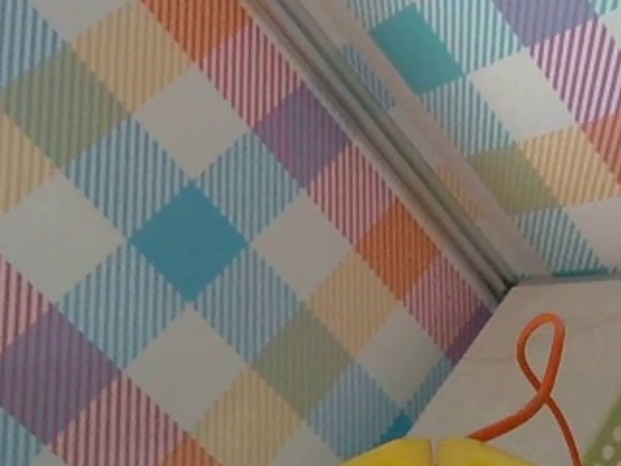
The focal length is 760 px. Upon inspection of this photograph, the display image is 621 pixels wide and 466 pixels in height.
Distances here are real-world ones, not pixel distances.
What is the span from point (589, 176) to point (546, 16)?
177 mm

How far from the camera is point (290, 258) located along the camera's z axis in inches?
32.55

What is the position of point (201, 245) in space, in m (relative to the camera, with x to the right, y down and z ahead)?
(-0.106, 0.012, 0.785)

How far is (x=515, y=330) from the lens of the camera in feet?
2.616

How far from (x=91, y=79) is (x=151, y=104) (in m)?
0.059

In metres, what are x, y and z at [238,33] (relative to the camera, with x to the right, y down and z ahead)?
(-0.076, -0.216, 0.826)

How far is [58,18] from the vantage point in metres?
0.749

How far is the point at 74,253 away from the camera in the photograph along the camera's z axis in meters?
0.733

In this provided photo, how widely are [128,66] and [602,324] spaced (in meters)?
0.526

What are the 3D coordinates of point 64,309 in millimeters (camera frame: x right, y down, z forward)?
(-218, 68, 726)

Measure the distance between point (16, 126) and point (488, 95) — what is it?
439mm

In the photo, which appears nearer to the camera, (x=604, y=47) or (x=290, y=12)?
(x=604, y=47)

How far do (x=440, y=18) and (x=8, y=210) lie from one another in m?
0.428

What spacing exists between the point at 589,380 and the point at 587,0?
12.86 inches

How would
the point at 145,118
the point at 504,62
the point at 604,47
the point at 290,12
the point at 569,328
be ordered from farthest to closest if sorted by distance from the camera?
1. the point at 290,12
2. the point at 145,118
3. the point at 569,328
4. the point at 504,62
5. the point at 604,47

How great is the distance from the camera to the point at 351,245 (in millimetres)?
861

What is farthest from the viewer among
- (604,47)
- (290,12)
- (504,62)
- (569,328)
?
(290,12)

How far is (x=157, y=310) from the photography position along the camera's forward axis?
76.0cm

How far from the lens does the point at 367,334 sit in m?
0.860

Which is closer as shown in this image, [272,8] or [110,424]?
[110,424]

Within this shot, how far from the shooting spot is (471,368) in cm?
80.5

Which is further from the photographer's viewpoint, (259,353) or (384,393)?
(384,393)

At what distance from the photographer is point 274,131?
2.734 ft
